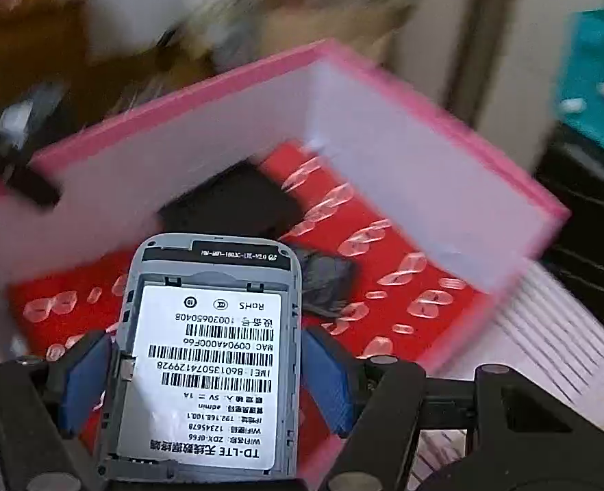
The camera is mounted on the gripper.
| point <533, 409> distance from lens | 0.08 m |
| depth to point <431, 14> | 1.17 m |
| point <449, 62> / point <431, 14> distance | 0.13 m |
